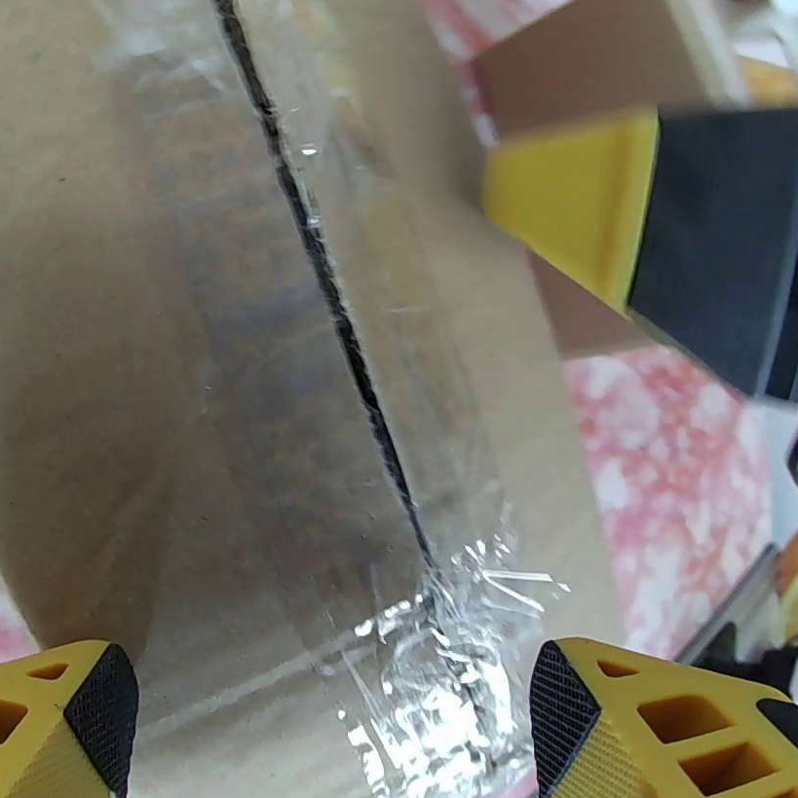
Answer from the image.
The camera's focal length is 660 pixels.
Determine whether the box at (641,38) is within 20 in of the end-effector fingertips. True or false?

true

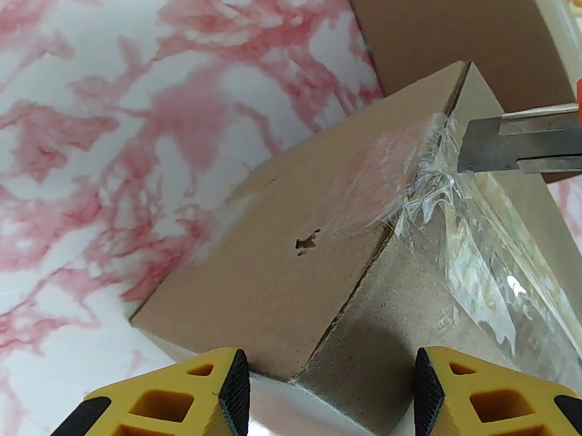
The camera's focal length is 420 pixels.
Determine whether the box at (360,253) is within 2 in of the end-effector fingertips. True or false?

true

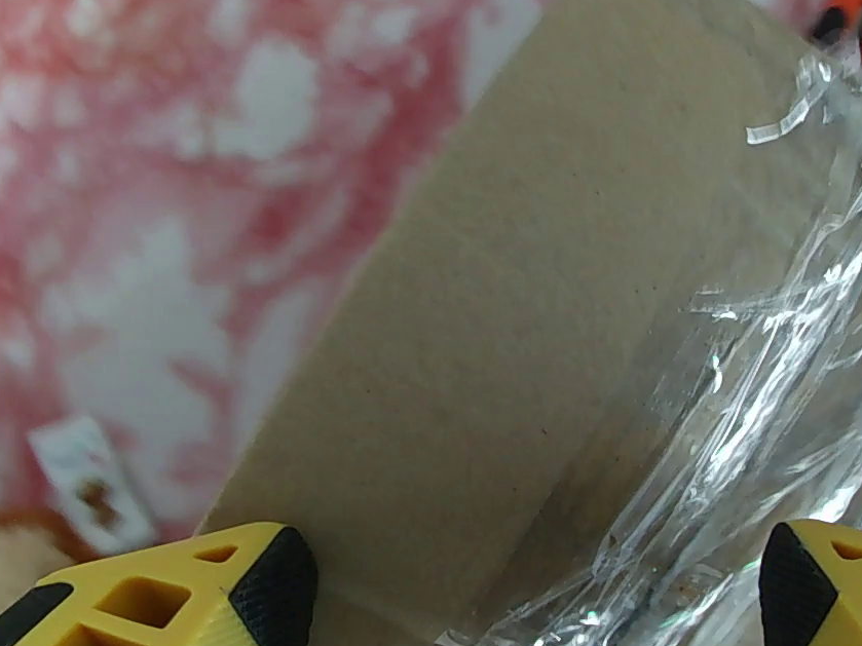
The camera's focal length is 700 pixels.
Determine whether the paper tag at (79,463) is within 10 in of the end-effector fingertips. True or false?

true

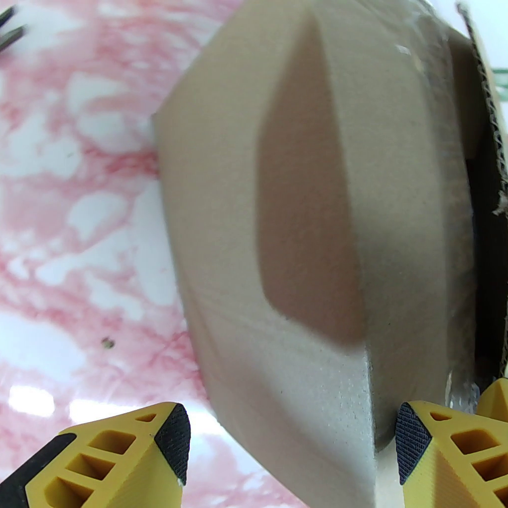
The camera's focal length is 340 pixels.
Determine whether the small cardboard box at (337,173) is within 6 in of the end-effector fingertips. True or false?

true

